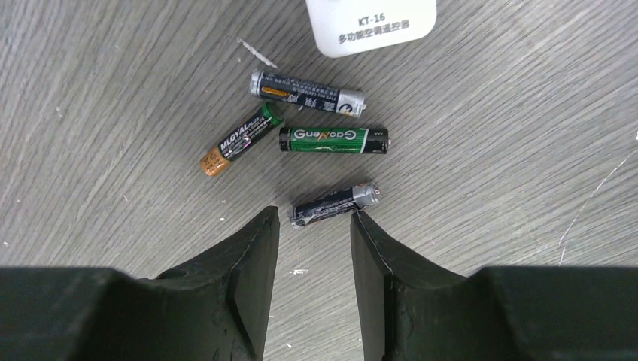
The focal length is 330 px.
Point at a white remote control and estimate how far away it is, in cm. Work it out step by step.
Position in the image: (357, 25)
Edges: (312, 28), (431, 28)
Span in the image = 431 - 312 = 119 px
Actual span ~ 3.5 cm
Distance = focal length * actual span / span in the image = 330 * 3.5 / 119 = 9.7 cm
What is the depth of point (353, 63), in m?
0.119
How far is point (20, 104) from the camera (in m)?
0.145
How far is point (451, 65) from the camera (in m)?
0.115
